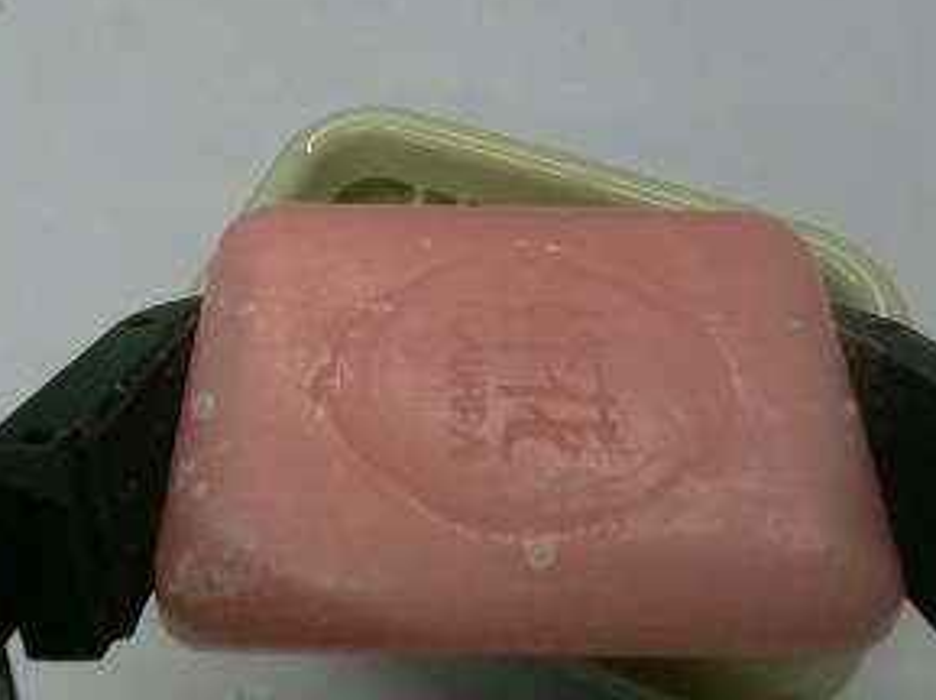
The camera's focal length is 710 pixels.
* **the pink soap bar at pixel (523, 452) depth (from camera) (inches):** 2.8
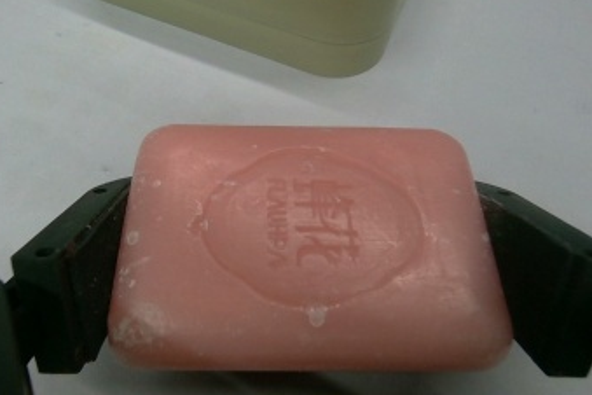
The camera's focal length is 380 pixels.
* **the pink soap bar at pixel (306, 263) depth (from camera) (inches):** 2.7
